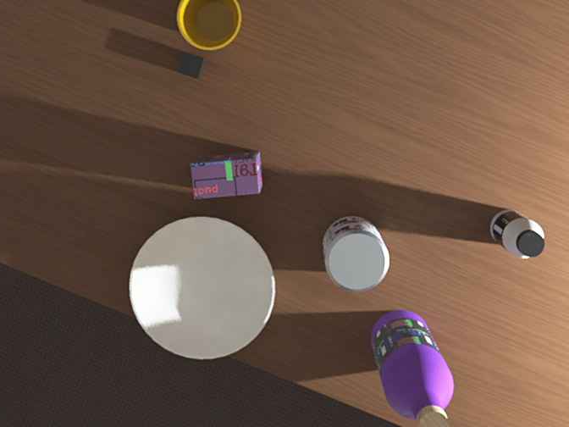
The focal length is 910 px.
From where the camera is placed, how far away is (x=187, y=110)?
1144mm

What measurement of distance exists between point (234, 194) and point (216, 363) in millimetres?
1110

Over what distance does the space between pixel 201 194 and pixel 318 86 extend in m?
0.207

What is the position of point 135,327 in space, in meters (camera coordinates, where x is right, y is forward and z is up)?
(-0.341, 2.100, -0.261)

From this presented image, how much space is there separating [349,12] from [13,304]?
1283 mm

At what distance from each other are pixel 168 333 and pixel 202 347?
0.047 m

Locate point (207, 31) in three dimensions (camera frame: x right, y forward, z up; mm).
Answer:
(-94, 1125, 223)

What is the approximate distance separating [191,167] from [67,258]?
233 mm

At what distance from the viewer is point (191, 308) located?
3.863 feet

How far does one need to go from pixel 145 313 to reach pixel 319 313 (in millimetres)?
222

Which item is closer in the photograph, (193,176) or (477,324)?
(193,176)

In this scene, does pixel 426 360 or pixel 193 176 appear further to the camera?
pixel 193 176

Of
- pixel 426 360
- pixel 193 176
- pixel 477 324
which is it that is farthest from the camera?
pixel 477 324

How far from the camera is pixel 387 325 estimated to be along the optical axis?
112.9cm

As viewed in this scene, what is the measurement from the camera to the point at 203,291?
1174 mm

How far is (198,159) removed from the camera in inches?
43.56

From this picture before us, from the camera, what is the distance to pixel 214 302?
3.858 feet

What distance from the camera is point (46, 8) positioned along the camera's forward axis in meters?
1.128

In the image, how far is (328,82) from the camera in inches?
44.73

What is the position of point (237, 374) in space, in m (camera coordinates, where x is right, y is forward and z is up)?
(-0.109, 2.112, -0.371)

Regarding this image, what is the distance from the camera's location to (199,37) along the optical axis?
43.35 inches

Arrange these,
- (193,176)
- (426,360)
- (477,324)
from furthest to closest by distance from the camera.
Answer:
(477,324)
(193,176)
(426,360)
